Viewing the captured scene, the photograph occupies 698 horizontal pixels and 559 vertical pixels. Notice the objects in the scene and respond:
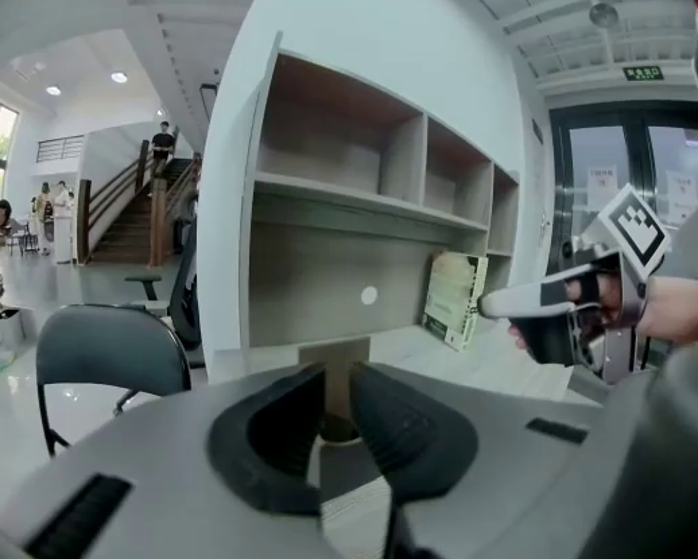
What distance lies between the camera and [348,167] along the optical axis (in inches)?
16.15

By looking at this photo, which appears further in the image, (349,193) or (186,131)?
(186,131)

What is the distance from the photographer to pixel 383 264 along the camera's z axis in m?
0.53

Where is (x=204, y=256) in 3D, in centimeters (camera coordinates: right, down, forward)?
(-26.9, -3.9, 32.4)

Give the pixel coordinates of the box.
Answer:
[333, 372]

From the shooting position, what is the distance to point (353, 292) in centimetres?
50.7

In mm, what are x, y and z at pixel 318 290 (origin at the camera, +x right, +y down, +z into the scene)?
(-69, 25, 458)

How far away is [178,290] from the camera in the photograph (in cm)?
70.3

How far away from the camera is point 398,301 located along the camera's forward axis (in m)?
0.58

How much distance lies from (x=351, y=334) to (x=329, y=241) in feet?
0.84

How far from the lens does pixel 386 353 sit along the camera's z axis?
471 millimetres

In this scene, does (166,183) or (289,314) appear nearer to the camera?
(289,314)

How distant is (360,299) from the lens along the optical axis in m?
0.52

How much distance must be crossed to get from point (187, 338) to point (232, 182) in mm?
847

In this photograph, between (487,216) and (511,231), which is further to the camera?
(511,231)

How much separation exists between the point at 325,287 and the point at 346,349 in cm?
27.4

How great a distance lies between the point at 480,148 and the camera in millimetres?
427

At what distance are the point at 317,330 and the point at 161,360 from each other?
0.35 metres
